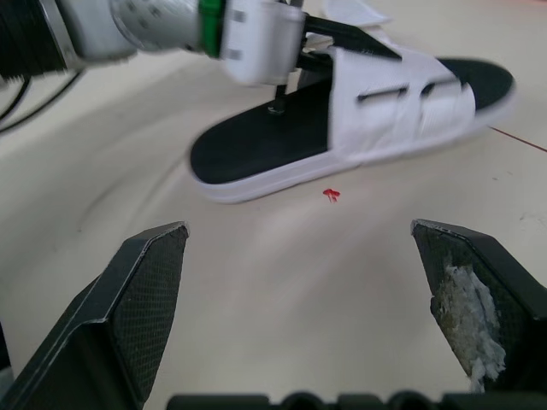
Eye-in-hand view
1. Please give distance of the spot at pixel (513, 300) from the spot at pixel (140, 265). In cm, please. Roughly is fine.
7 cm
2. How far off is the spot at pixel (136, 270) from whoever took this picture? In cm, please. Roughly is fine.
7 cm
3. For my depth test, please say which of the spot at pixel (521, 335) and the spot at pixel (153, 35) is the farther object.
the spot at pixel (153, 35)
4. Is the spot at pixel (513, 300) set back farther from the camera than the spot at pixel (170, 21)?
no
